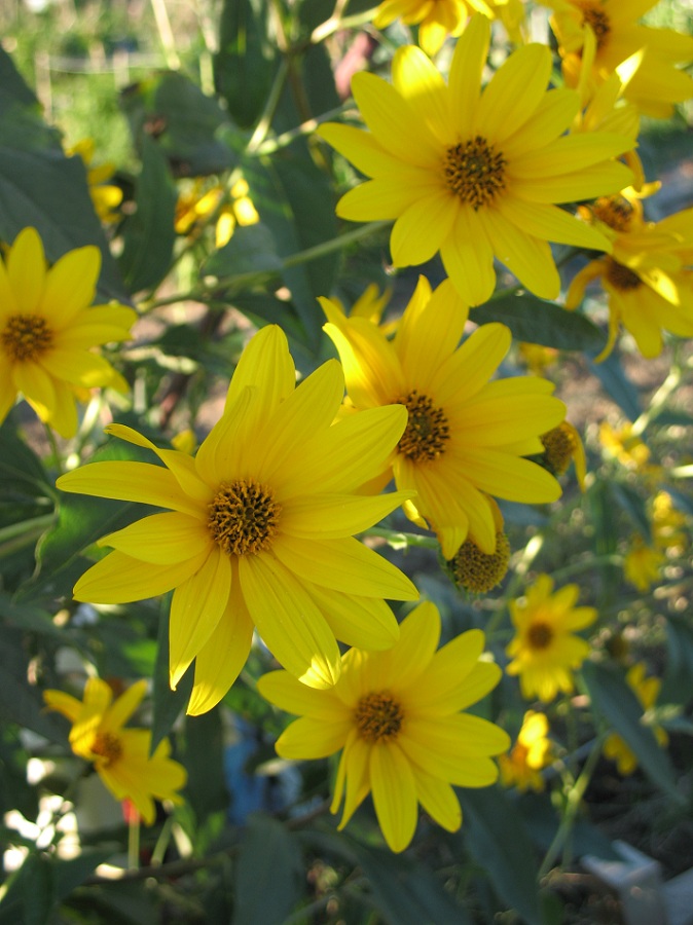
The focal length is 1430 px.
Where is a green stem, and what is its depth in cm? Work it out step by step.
Location: (571, 810)
Edge pixels: (540, 880), (599, 739)
Apparent size = √((599 − 540)² + (880 − 739)²) = 153 px
True size ≈ 6.8 cm
Depth = focal length × true size ÷ apparent size = 1430 × 6.8 ÷ 153 = 63.6 cm
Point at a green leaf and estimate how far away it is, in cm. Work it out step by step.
Location: (297, 226)
Edge pixels: (283, 152), (316, 347)
Apparent size = √((316 − 283)² + (347 − 152)²) = 198 px
True size ≈ 6.2 cm
Depth = focal length × true size ÷ apparent size = 1430 × 6.2 ÷ 198 = 44.8 cm
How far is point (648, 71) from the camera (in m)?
0.39
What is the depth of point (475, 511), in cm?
35.0
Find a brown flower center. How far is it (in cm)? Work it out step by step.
Location: (244, 517)
Edge pixels: (239, 555), (248, 479)
Apparent size = √((248 − 239)² + (555 − 479)²) = 77 px
True size ≈ 1.7 cm
Depth = focal length × true size ÷ apparent size = 1430 × 1.7 ÷ 77 = 31.6 cm
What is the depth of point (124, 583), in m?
0.31
